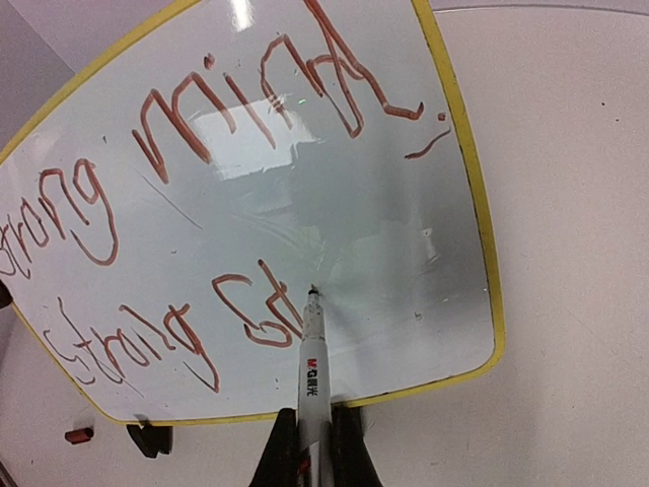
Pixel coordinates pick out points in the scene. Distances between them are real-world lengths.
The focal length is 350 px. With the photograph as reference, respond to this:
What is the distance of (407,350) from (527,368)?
84mm

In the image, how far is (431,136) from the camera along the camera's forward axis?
0.114m

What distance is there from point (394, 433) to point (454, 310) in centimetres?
9.1

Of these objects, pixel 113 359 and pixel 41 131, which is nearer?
pixel 41 131

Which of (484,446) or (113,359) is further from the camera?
(113,359)

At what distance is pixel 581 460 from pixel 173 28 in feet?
0.940

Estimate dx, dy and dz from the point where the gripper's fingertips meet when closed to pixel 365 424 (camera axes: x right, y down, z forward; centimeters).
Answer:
(2.7, 5.8, 9.8)

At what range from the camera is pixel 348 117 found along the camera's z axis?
11.5 centimetres

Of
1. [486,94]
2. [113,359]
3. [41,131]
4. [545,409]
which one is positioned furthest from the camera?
[486,94]

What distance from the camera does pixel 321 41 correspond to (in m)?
0.103

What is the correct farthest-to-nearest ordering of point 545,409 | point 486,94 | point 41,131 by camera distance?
point 486,94 > point 545,409 > point 41,131

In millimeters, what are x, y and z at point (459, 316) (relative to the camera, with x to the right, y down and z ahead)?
(65, 32, 149)

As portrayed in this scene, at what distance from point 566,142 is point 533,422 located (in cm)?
21.1

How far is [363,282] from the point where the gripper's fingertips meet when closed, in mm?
66

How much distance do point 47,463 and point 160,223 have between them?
379mm

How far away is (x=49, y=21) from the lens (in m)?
0.481

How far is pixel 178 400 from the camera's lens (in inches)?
7.74

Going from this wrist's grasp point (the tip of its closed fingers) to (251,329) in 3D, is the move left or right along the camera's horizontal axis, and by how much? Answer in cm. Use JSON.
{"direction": "left", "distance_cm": 3.4}

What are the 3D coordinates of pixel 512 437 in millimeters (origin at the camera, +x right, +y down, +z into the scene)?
(111, 109, 157)

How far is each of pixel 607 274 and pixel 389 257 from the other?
164mm

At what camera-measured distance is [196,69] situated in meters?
0.110

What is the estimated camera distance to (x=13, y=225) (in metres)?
0.154

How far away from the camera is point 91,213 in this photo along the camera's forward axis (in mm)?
144

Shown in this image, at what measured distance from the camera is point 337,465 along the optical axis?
0.223 feet

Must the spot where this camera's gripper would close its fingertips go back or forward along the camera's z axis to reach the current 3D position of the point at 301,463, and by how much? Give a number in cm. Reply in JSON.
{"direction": "back", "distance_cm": 2.0}

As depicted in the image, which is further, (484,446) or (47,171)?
(484,446)

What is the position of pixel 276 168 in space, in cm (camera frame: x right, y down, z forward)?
(-1.5, -2.8, 12.7)
